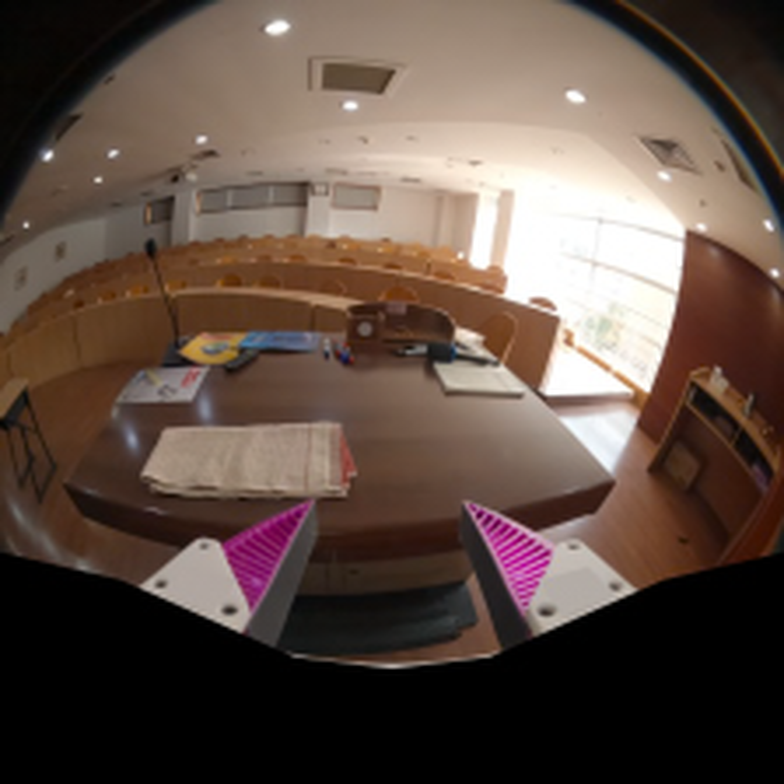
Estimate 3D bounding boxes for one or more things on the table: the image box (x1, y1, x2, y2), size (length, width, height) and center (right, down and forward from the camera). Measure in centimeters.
- folded beige towel: [140, 424, 346, 497], [38.4, 17.2, 2.0], [-27.4, 12.1, 49.8] cm

